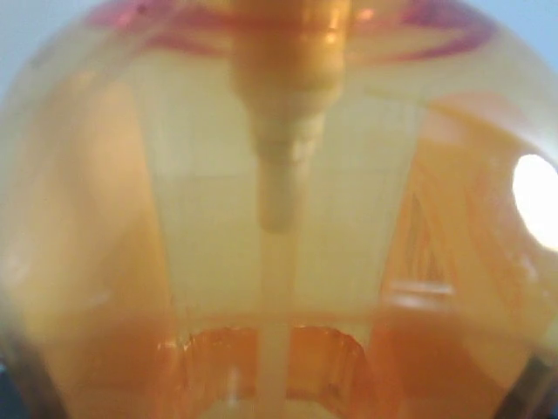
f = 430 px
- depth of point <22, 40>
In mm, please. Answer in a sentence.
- From where the picture was taken, point <22, 40> is about 389 millimetres away.
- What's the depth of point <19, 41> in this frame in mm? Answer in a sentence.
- Seen from the camera, point <19, 41> lies at a depth of 389 millimetres.
